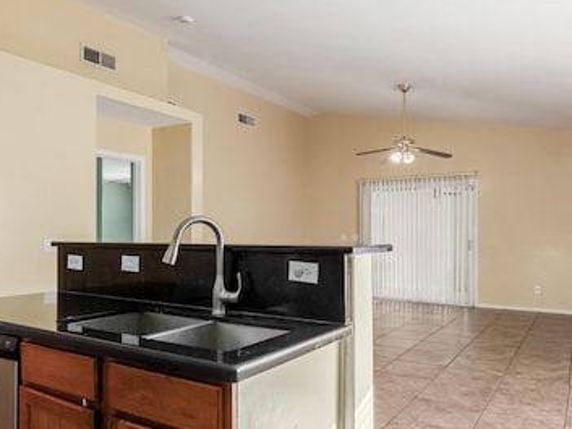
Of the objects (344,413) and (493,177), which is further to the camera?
(493,177)

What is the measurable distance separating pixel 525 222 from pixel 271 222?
3870 mm

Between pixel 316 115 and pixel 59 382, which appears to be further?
pixel 316 115

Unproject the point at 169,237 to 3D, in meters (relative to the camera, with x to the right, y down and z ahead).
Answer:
(-1.40, 0.28, 5.99)

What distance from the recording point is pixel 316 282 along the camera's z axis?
1.81 metres

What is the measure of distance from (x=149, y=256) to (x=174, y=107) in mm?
3387

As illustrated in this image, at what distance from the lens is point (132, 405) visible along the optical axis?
1.43m

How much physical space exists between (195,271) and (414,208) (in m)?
7.00

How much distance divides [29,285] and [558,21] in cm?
427

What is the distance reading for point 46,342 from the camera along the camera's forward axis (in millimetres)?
1630

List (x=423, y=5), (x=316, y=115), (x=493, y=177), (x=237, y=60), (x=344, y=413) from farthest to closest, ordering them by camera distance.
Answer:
(x=316, y=115)
(x=493, y=177)
(x=237, y=60)
(x=423, y=5)
(x=344, y=413)

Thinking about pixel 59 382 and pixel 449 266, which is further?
pixel 449 266

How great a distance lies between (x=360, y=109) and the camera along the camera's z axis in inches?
328

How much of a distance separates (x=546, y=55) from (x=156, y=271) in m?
3.58

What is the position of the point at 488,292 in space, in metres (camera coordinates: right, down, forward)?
(3.12, 1.22, 7.98)

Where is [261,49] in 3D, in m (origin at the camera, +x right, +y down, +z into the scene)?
(-0.27, -1.76, 5.48)

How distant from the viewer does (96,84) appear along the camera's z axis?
14.8ft

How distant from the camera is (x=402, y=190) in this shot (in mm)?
8789

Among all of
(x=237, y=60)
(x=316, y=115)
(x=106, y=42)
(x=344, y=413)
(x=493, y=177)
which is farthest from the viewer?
(x=316, y=115)

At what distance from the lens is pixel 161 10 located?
4.65 m

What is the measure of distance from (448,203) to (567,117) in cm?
232

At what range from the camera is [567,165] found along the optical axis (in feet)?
24.4

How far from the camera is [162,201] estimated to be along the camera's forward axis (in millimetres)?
5989
